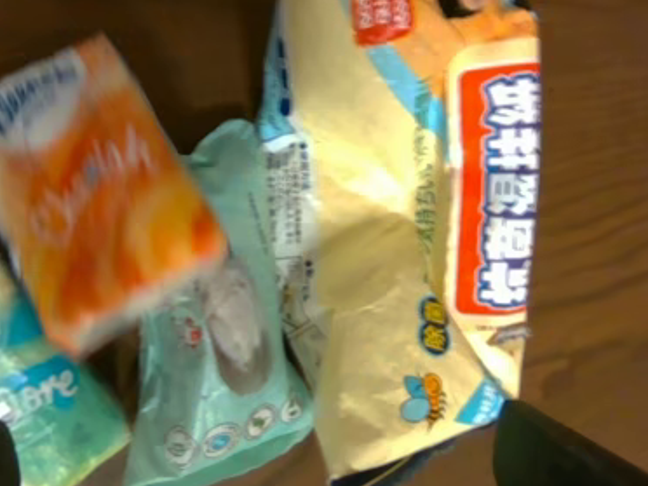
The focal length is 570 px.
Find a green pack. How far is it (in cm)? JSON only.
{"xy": [225, 411], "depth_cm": 18.0}
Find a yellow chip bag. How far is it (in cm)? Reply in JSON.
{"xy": [399, 119], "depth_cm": 18.2}
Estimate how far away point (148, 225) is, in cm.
15.7
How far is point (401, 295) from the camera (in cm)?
19.3
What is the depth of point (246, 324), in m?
0.16
